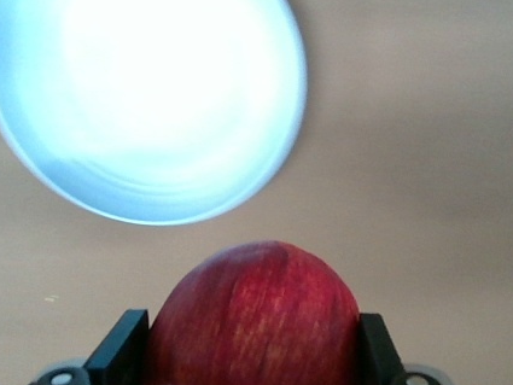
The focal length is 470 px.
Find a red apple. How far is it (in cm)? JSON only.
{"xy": [255, 342], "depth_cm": 12.4}
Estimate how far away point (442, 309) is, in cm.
38.9
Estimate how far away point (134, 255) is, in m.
0.369
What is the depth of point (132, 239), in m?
0.363
